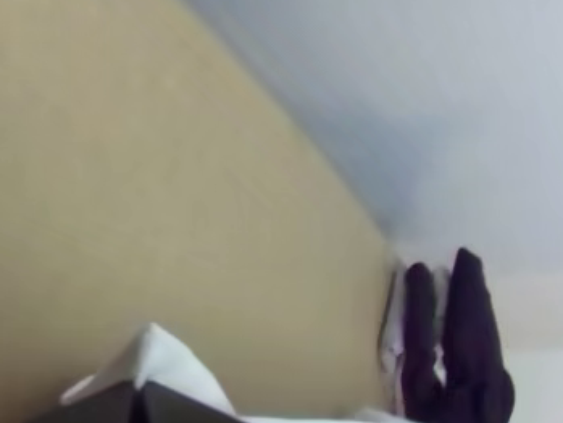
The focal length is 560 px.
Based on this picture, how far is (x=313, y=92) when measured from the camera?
2.252 ft

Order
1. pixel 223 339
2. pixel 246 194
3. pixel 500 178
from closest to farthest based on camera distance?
pixel 223 339, pixel 246 194, pixel 500 178

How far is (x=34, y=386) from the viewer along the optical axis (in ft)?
0.730

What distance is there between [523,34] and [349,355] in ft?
1.326

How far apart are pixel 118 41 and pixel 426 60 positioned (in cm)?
41.2

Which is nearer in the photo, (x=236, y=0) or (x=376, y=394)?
(x=236, y=0)

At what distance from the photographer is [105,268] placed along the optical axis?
0.276 m

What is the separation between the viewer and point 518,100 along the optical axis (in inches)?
26.19

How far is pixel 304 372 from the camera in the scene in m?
0.487

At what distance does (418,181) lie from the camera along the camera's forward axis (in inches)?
34.60

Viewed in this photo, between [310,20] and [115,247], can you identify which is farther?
[310,20]

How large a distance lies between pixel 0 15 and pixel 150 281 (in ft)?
0.548

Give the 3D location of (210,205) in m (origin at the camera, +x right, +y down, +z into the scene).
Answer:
(-0.048, -0.004, 0.378)

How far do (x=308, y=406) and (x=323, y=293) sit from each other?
0.112m

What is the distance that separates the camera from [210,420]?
0.076 m

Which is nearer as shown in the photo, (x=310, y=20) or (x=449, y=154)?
(x=310, y=20)

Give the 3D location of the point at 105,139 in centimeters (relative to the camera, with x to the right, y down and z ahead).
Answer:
(-9.4, -4.0, 28.9)

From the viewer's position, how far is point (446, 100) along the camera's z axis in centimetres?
68.3

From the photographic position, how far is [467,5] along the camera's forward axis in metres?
0.530

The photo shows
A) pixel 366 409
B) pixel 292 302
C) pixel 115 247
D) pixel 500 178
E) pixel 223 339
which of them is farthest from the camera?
pixel 500 178

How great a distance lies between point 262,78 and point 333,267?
0.245 meters

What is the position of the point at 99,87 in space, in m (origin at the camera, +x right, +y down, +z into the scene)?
(-0.098, -0.069, 0.290)

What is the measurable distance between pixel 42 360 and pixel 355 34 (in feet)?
1.582
